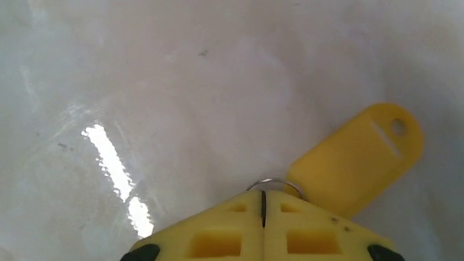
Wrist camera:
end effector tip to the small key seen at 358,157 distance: 3.2 centimetres
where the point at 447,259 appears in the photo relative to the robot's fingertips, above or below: below
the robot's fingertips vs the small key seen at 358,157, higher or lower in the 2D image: lower
